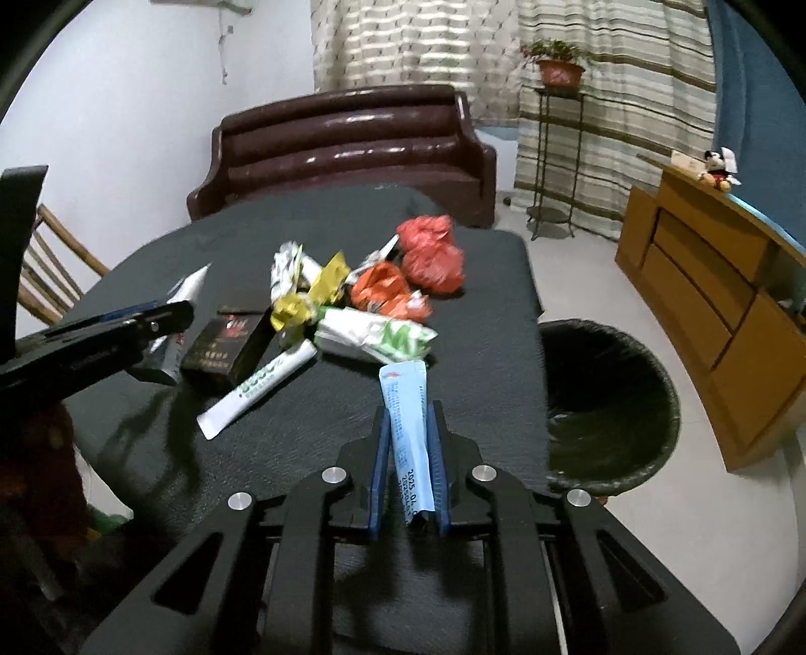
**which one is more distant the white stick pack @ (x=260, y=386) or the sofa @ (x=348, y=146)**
The sofa

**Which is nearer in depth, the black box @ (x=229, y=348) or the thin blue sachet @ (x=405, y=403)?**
The thin blue sachet

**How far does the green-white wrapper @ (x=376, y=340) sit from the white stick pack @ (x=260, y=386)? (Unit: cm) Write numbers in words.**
Seven centimetres

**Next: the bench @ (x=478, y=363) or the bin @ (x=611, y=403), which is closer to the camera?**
The bench

